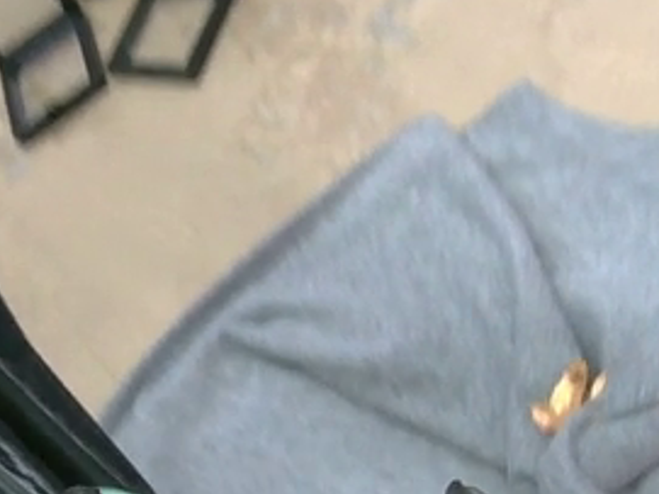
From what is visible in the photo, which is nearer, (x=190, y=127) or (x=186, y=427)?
(x=186, y=427)

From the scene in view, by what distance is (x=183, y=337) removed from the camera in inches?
18.57

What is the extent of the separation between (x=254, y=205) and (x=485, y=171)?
130mm

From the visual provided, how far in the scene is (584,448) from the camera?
0.338 metres

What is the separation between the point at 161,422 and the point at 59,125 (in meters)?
0.235

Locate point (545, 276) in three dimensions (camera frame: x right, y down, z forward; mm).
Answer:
(87, 13, 395)

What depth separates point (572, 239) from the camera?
41.8 cm

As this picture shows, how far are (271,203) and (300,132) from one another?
41mm

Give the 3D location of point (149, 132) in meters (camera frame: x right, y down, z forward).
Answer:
(-0.105, -0.065, 0.567)

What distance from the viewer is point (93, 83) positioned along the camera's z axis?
0.598 meters

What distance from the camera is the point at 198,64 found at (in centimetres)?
56.7

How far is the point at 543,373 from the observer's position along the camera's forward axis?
0.374 metres

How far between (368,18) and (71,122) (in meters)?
0.198

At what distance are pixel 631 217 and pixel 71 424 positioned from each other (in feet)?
0.966

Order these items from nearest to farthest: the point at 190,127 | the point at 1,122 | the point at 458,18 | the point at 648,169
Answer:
the point at 648,169 → the point at 458,18 → the point at 190,127 → the point at 1,122

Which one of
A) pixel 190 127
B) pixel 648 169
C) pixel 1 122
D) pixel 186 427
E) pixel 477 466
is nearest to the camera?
pixel 477 466

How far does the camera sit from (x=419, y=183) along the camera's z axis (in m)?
0.451

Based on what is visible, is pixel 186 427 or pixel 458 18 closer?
pixel 186 427

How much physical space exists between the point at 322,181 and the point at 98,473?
0.333 metres

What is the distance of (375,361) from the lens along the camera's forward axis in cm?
41.1

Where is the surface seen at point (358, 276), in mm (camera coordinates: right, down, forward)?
(13, 14, 454)

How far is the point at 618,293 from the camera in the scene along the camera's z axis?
1.240ft

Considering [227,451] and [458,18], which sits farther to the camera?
[458,18]
